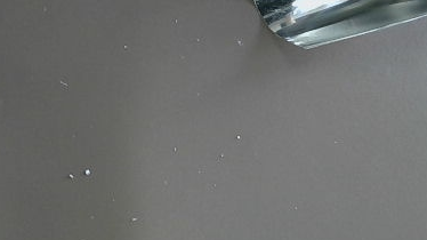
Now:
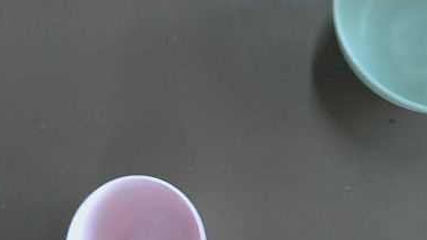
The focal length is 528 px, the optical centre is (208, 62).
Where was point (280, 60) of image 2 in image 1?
out of view
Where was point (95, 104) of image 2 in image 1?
out of view
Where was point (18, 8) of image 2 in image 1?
out of view
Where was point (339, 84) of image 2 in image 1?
out of view
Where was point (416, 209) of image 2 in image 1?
out of view
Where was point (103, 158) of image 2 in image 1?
out of view
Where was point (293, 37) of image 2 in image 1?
out of view
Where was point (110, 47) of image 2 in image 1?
out of view
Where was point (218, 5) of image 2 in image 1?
out of view
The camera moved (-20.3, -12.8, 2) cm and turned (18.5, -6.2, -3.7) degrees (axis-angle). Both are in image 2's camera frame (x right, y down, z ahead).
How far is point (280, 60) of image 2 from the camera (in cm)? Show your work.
In image 1: out of view, so can't triangulate
Depth by eye ≈ 39.3 cm
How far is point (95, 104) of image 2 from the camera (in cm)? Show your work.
In image 1: out of view, so can't triangulate
Depth by eye ≈ 39.3 cm
